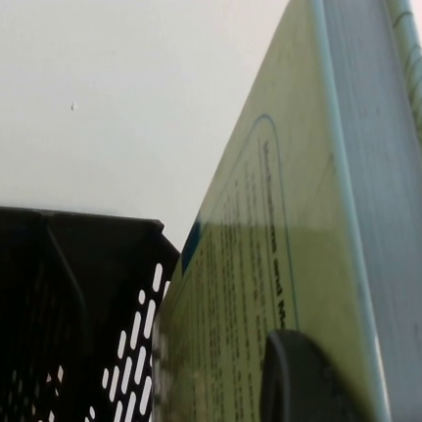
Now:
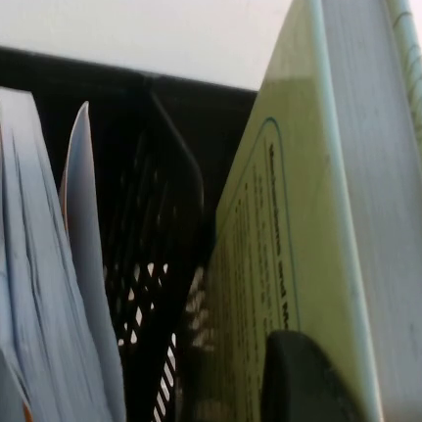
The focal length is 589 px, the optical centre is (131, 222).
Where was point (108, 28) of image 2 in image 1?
[14, 161]
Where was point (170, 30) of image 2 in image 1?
[69, 160]
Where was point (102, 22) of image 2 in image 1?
[9, 156]
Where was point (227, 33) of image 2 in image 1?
[118, 159]
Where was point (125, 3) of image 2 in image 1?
[29, 141]
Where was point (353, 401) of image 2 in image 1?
on the gripper
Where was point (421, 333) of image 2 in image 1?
moved
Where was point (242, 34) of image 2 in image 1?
[130, 159]
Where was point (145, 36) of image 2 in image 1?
[47, 165]
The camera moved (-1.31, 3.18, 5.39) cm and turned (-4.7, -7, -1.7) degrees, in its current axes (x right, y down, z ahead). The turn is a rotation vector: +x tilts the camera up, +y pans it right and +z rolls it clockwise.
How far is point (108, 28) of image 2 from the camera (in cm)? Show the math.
In image 1: (14, 161)
Lens distortion: small
Without the rotation = (14, 161) rotated by (4.7, 7, 1.7) degrees = (89, 111)
Shift in y = 111 − 28 = 83 px
Pixels from centre = 111 − 222 = -111 px
Depth = (focal length × move down − pixels from centre × move ahead) / shift = (589 × 3.18 − (-111) × 5.39) / 83 = (1873.02 − (-598.29)) / 83 = 2471.31 / 83 = 29.8 cm
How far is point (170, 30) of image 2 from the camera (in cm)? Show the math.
In image 1: (69, 160)
Lens distortion: small
Without the rotation = (69, 160) rotated by (4.7, 7, 1.7) degrees = (144, 110)
Shift in y = 110 − 30 = 80 px
Pixels from centre = 110 − 222 = -112 px
Depth = (focal length × move down − pixels from centre × move ahead) / shift = (589 × 3.18 − (-112) × 5.39) / 80 = (1873.02 − (-603.68)) / 80 = 2476.7 / 80 = 31.0 cm
